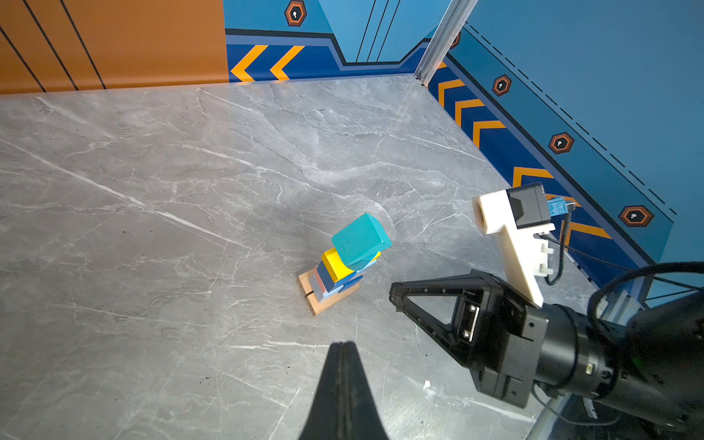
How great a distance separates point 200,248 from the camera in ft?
1.059

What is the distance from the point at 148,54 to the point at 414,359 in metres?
0.618

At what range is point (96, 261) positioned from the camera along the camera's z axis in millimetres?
282

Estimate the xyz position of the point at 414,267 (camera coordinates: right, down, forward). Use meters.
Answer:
(0.118, 0.080, 0.411)

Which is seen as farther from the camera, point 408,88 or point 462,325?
point 408,88

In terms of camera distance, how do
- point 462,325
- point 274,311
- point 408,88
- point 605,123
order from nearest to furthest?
point 462,325 → point 274,311 → point 605,123 → point 408,88

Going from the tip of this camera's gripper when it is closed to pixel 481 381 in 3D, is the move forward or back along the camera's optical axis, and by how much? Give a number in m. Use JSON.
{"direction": "forward", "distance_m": 0.079}

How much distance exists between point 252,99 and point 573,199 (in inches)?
29.57

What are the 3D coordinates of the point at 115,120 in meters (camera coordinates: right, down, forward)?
(-0.348, -0.136, 0.375)

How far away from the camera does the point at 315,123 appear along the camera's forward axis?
0.508 meters

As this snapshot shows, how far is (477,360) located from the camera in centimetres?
18.9

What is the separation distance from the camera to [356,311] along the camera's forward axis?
34.5cm

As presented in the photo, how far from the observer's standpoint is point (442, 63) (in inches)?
29.50

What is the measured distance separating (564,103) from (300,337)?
0.709 m

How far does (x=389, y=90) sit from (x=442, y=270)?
467 millimetres

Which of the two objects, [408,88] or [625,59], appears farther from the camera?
[408,88]

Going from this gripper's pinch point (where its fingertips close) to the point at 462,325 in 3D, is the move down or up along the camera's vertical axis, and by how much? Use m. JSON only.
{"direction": "down", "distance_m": 0.035}

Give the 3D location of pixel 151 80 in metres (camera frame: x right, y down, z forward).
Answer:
(-0.347, -0.229, 0.447)

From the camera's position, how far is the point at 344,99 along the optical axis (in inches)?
22.81

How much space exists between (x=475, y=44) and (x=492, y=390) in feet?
2.552

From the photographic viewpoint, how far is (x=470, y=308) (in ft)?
0.658

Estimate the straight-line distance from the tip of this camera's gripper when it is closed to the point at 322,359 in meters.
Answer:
0.240

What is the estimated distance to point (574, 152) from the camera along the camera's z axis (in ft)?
1.835

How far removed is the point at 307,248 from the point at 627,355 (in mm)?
321

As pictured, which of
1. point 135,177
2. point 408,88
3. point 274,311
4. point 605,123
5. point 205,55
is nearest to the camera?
point 274,311

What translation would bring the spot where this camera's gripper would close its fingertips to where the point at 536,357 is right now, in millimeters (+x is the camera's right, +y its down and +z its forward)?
(129, 37, 68)
